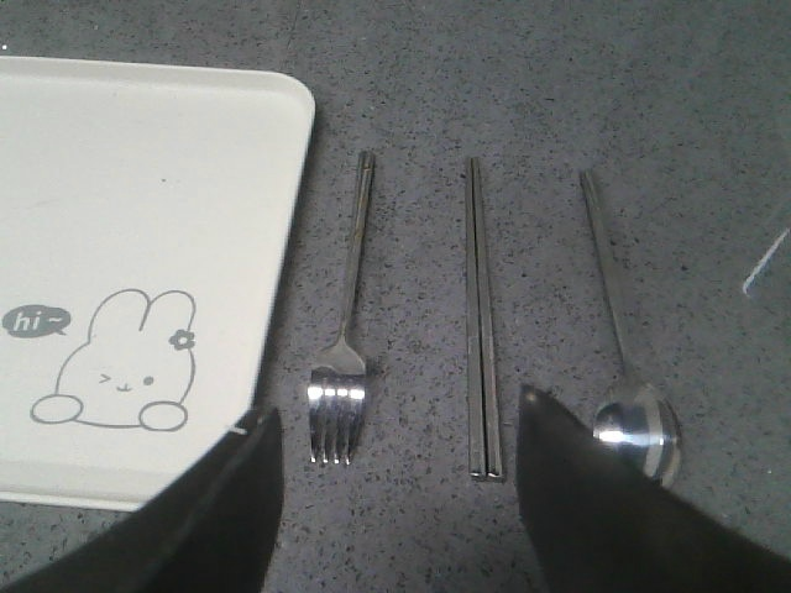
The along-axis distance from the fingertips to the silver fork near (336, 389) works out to 13.9 centimeters.
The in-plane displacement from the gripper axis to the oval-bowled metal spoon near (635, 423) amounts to 10.2 centimeters right and 8.0 centimeters down.
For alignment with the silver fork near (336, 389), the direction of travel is left.
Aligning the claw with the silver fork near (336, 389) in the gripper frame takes 2.9 centimeters left and 6.9 centimeters down.
